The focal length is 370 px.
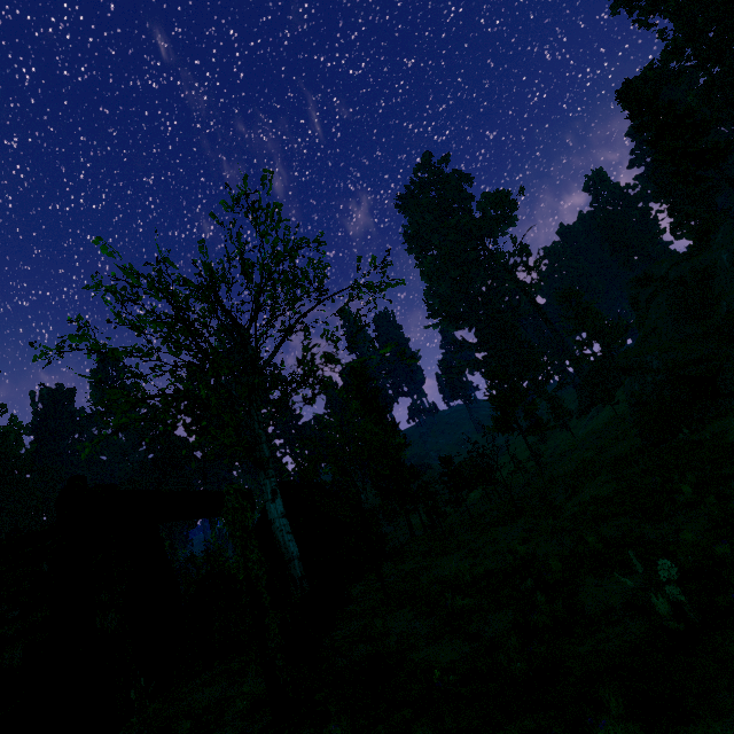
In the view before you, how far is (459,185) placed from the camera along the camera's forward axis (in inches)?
2936

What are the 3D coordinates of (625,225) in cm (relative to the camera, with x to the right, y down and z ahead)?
(4796, -2627, 6806)

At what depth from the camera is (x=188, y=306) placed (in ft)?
49.8

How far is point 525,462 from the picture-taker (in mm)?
57625

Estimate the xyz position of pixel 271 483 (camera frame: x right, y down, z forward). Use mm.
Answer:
(-3510, 4267, 13453)

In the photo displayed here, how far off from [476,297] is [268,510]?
62.9 meters

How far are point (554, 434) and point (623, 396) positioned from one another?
21460 mm

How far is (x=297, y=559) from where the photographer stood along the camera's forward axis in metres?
12.5

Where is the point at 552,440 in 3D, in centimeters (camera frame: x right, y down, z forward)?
(3116, 1245, 6175)

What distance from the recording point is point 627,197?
78125 mm

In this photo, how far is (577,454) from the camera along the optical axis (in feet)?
102

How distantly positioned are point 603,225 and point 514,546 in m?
81.0

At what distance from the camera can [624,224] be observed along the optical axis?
224ft

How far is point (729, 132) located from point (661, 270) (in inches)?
2724

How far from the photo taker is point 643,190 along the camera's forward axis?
75438mm

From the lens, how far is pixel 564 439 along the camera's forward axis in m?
54.7
